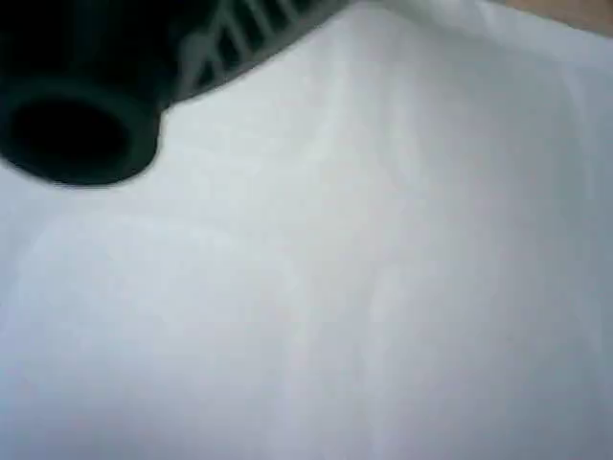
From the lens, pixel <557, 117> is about 18.5 centimetres away.
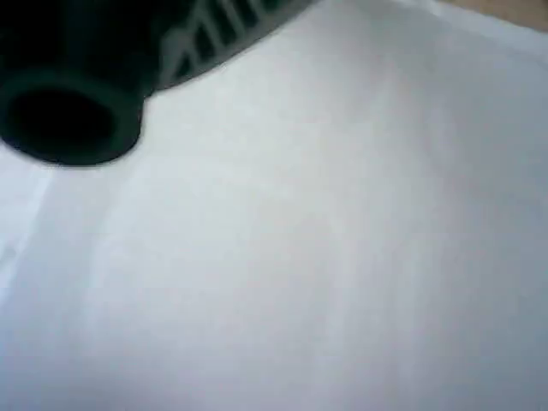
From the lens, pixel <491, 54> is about 17.5 centimetres away.
